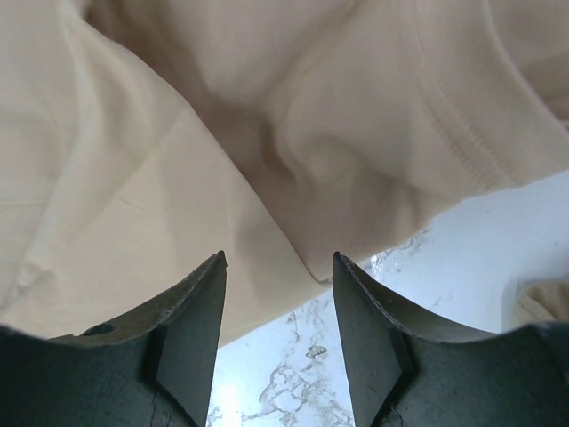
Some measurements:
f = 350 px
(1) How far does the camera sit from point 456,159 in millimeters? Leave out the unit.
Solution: 132
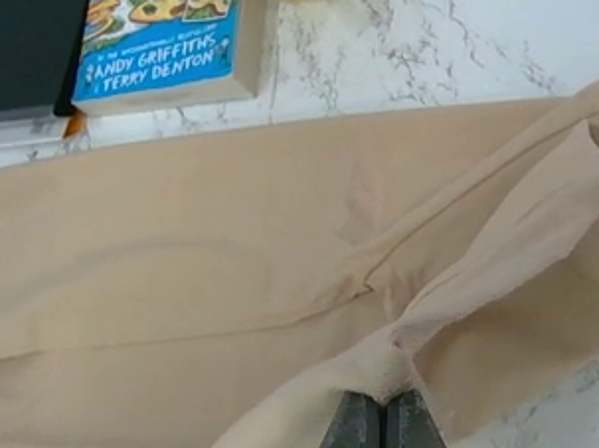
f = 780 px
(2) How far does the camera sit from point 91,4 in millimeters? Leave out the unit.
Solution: 574
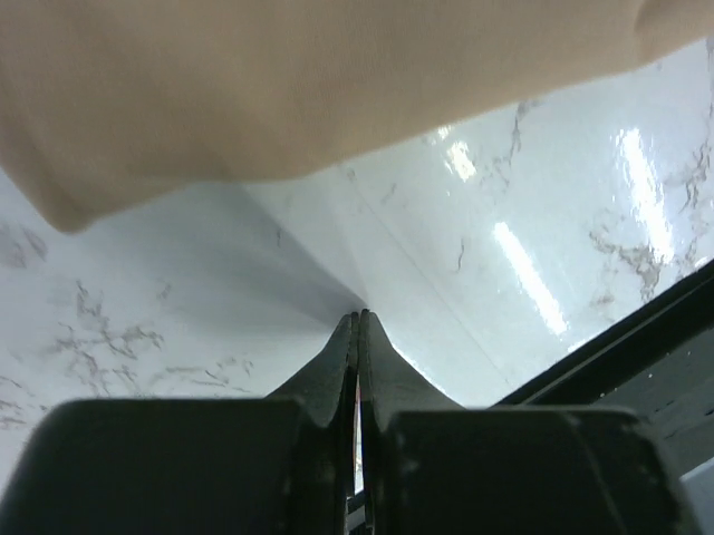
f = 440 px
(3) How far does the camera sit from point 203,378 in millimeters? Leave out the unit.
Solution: 149
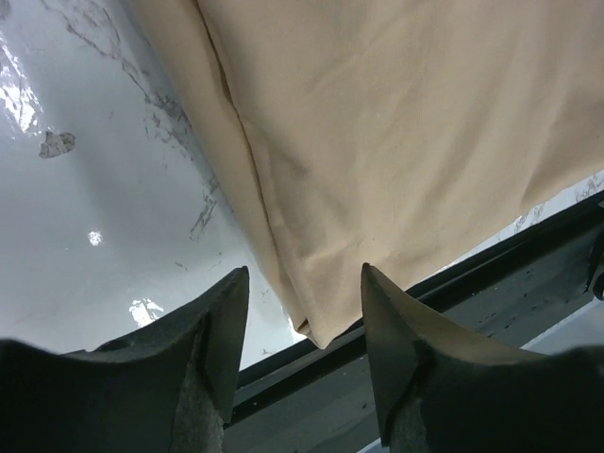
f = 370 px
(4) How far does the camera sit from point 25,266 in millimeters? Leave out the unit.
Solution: 126
